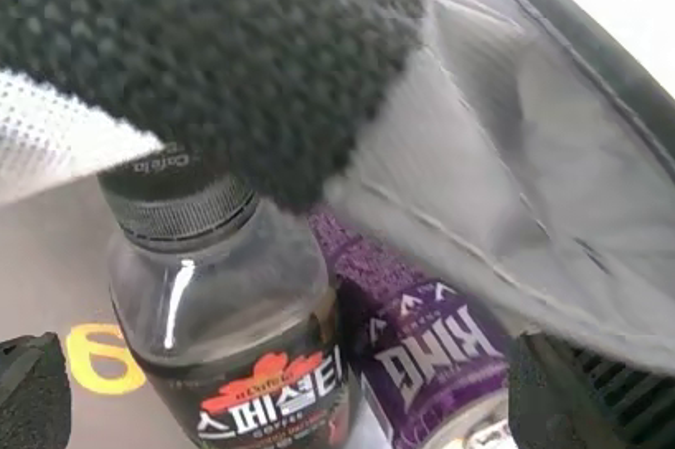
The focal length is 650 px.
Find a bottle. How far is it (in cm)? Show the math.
Pixel: (246, 359)
Endpoints: (132, 356), (332, 283)
Size in the image = √((332 - 132)² + (356 - 283)²) = 213 px
Real size ≈ 6.6 cm
Distance = focal length · real size / size in the image = 650 · 6.6 / 213 = 20.1 cm
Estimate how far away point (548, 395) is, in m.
0.10
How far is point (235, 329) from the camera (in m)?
0.19
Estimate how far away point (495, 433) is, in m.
0.22
